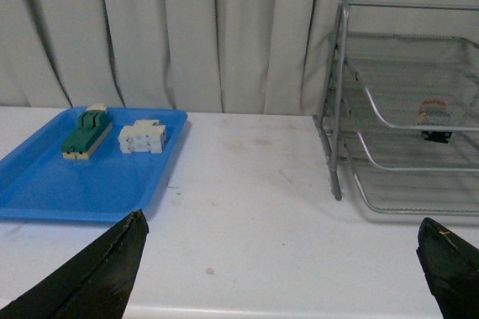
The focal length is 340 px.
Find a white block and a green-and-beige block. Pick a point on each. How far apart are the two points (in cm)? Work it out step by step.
White block: pixel (144, 137), depth ≈ 59.7 cm
Green-and-beige block: pixel (86, 133), depth ≈ 61.3 cm
Offset in the image plane ≈ 11.1 cm
Depth offset = 61.3 - 59.7 = 1.6 cm
Total distance = √(offset in the image plane² + depth offset²) = √(11.1² + 1.6²) = 11.2 cm
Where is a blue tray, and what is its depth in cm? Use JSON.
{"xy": [38, 182], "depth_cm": 53.5}
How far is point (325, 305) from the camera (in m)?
0.358
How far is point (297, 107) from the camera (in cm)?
73.1
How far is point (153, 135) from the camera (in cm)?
59.5
